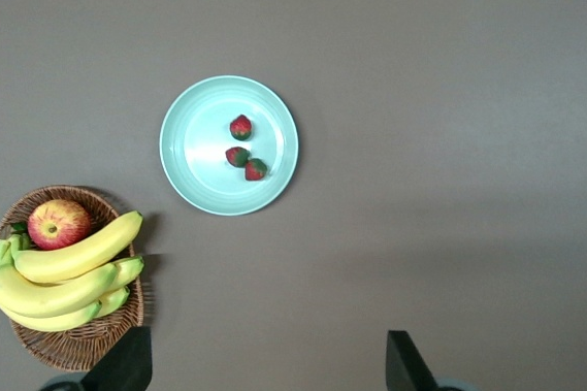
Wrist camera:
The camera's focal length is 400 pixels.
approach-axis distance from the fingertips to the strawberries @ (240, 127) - 16 inches
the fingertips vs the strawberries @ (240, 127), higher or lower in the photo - lower
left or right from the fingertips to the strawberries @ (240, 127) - left
